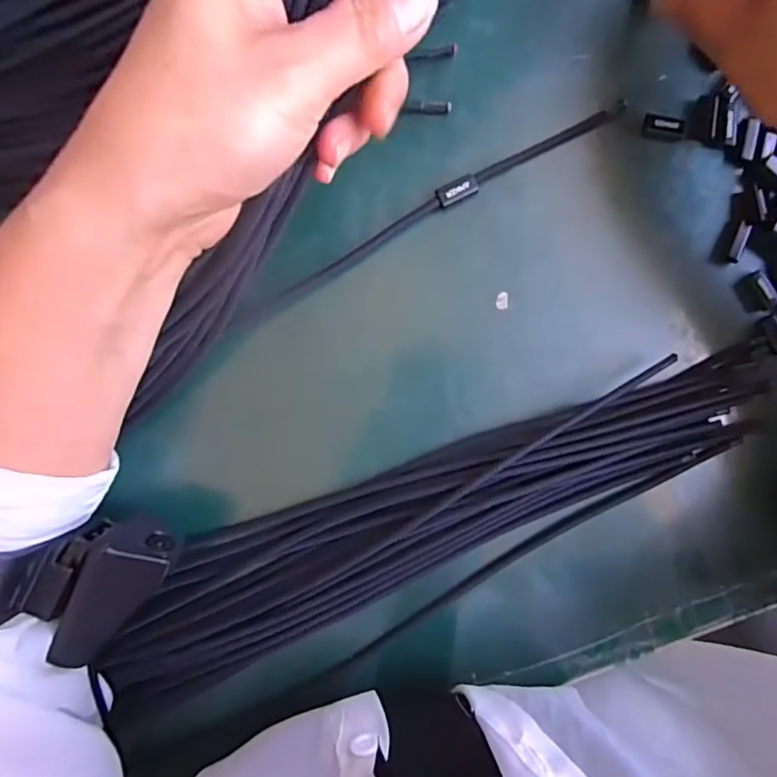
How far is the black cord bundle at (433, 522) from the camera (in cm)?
26.5
